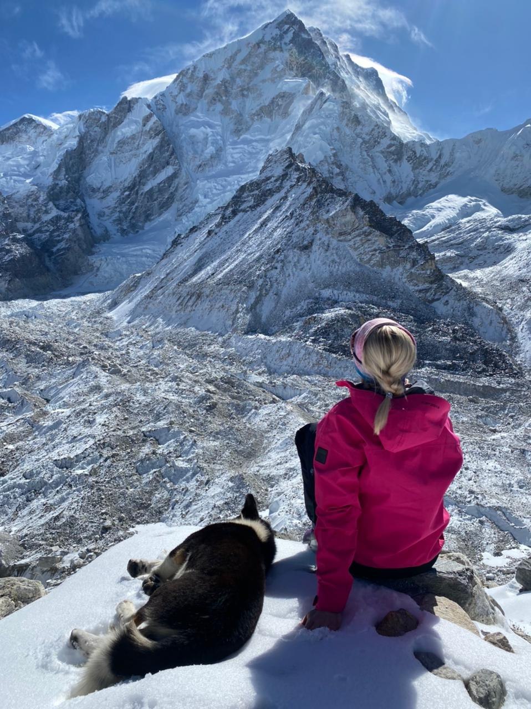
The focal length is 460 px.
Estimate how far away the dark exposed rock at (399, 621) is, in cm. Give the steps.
Endpoints: (378, 634), (415, 615)
True span ~ 21.4 cm
Span in the image = sqrt((415 - 378)**2 + (634 - 615)**2) = 42 px
Distance from the camera = focal length * true span / span in the image = 460 * 21.4 / 42 = 234.4 cm
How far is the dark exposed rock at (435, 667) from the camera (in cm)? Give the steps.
Endpoints: (413, 652), (462, 679)
True span ~ 25.9 cm
Span in the image = sqrt((462 - 413)**2 + (679 - 652)**2) = 56 px
Distance from the camera = focal length * true span / span in the image = 460 * 25.9 / 56 = 212.8 cm
